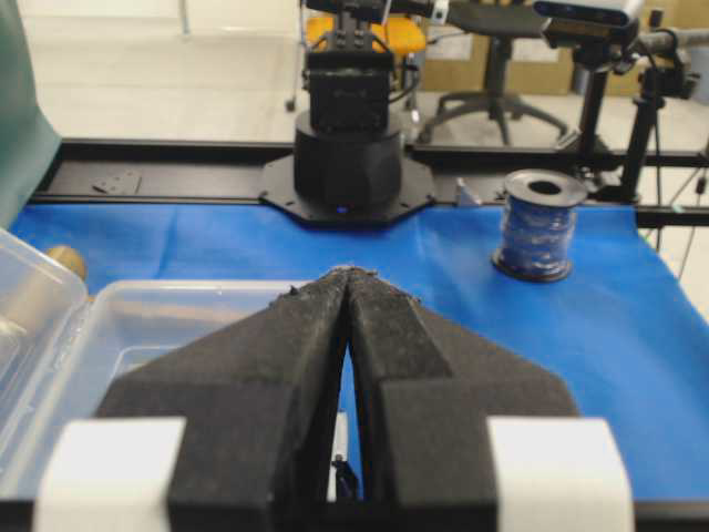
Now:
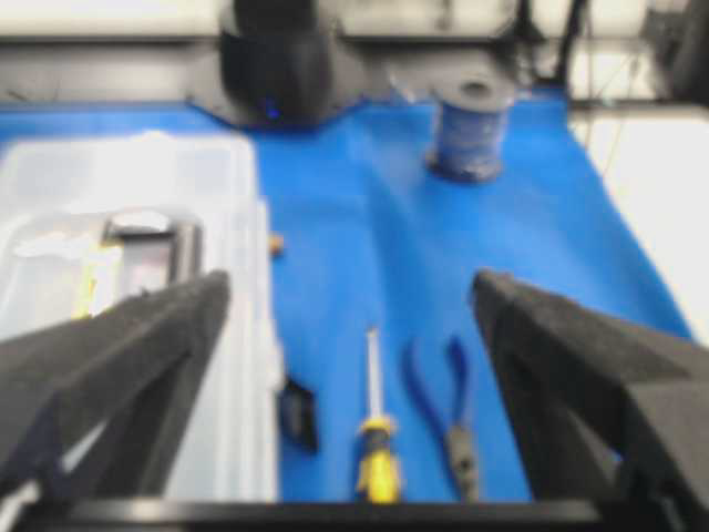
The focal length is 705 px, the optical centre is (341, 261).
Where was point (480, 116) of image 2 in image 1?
[550, 211]
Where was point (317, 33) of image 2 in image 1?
[388, 136]
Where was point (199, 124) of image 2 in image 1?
[271, 219]
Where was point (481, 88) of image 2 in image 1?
[550, 185]
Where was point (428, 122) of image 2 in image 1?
[495, 223]
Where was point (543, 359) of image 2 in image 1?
on the gripper
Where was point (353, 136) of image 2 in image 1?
[421, 233]
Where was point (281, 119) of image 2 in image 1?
[350, 215]
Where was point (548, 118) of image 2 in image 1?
[617, 223]
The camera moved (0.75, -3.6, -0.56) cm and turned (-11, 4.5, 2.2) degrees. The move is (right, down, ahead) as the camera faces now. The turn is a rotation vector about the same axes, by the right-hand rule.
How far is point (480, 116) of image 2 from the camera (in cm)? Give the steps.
In image 1: (550, 211)
Lens distortion: small
Corrected for the turn = (550, 211) rotated by (11, -4.5, -2.2) degrees = (492, 67)
Shift in y = 67 - 116 = -49 px
Pixels from centre = 67 - 261 = -194 px
Depth = (focal length × move down - pixels from centre × move ahead) / shift = (705 × (-3.6) - (-194) × (-0.56)) / (-49) = (-2538 - 108.64) / (-49) = -2646.64 / (-49) = 54.0 cm
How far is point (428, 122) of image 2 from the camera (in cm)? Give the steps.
In image 1: (495, 223)
Lens distortion: small
Corrected for the turn = (495, 223) rotated by (11, -4.5, -2.2) degrees = (437, 81)
Shift in y = 81 - 122 = -41 px
Pixels from centre = 81 - 261 = -180 px
Depth = (focal length × move down - pixels from centre × move ahead) / shift = (705 × (-3.6) - (-180) × (-0.56)) / (-41) = (-2538 - 100.8) / (-41) = -2638.8 / (-41) = 64.4 cm
